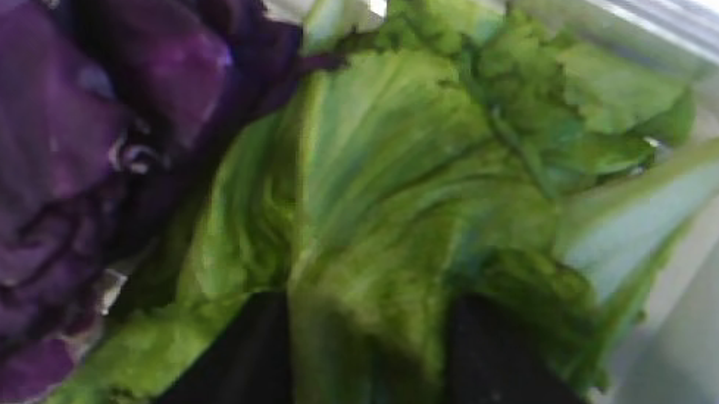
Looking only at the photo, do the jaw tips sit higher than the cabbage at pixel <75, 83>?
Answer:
no
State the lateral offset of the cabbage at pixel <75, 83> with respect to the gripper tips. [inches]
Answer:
2 in to the left
